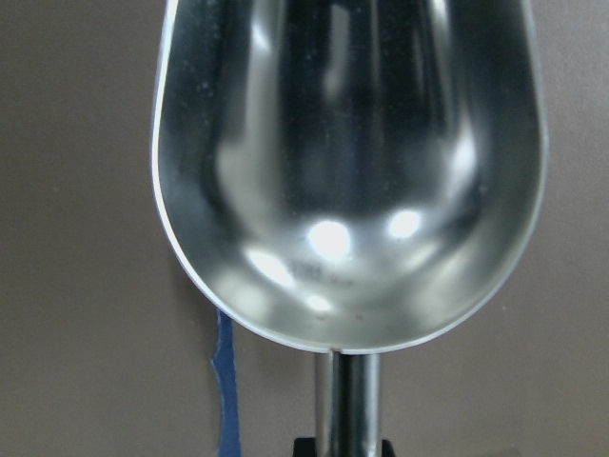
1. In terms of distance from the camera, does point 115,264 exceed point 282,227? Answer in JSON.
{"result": true}
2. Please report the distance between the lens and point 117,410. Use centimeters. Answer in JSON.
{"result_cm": 16.9}
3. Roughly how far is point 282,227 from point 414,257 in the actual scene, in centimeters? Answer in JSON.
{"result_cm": 4.0}
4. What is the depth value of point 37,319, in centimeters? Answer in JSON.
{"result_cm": 15.7}
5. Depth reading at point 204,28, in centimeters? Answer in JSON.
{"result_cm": 12.5}
